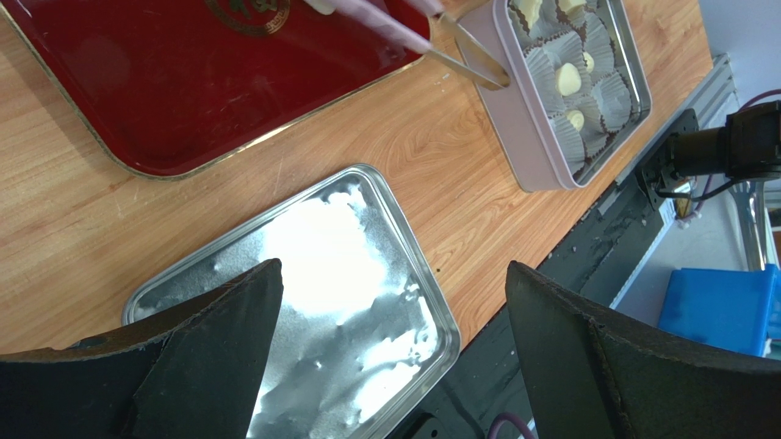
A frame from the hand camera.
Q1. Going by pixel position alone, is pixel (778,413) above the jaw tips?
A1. no

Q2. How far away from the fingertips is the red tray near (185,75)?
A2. 0.181 m

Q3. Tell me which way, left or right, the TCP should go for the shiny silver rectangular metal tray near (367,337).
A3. left

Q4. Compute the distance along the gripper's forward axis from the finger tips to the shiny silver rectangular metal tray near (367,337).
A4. 0.043 m

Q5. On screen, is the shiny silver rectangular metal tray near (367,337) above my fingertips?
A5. no

